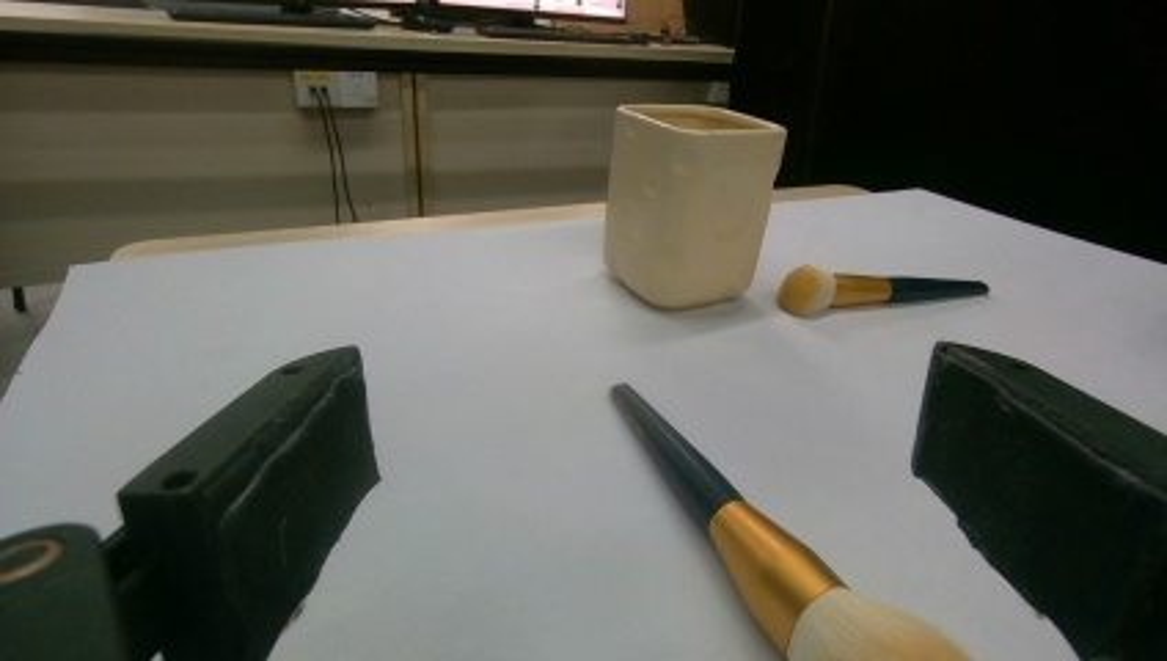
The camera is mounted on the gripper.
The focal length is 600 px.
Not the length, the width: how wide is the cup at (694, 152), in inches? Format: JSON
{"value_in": 3.7}

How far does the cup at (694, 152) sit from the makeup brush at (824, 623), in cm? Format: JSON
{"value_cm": 23.6}

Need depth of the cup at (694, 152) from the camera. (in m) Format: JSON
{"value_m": 0.317}

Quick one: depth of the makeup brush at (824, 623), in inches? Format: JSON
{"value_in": 6.1}

